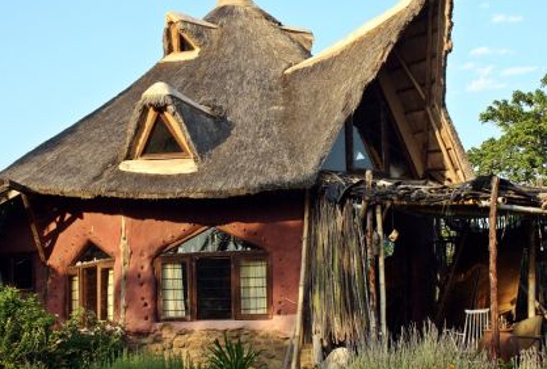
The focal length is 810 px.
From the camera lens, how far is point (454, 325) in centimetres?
1453

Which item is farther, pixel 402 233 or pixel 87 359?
pixel 402 233

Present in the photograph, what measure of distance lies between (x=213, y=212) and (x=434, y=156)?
4.95 meters

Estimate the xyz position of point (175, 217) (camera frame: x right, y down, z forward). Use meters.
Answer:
(-1.58, 0.53, 12.98)

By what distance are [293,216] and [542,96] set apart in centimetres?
1497

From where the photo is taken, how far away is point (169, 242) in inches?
510

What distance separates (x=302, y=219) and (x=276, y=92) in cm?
322

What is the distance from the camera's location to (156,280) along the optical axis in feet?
42.7

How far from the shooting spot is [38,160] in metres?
14.5

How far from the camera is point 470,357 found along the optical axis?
8994mm

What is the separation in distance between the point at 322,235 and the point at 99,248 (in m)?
4.05

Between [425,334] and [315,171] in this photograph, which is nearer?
[425,334]

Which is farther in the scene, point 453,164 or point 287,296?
point 453,164

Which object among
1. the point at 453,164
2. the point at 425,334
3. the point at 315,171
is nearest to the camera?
the point at 425,334

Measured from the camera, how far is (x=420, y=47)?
14.6m

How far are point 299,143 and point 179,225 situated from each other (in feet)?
7.64

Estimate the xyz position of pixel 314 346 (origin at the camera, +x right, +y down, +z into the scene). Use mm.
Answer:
(599, 2378, 11900)

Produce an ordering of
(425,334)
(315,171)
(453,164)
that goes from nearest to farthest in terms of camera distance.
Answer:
1. (425,334)
2. (315,171)
3. (453,164)

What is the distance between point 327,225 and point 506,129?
15.0 metres

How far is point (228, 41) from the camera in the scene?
54.2 feet

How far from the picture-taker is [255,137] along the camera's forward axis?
1331 cm

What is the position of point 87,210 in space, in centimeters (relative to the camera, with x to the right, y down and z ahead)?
(-315, 44, 1364)

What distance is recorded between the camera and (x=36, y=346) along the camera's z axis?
11.0m
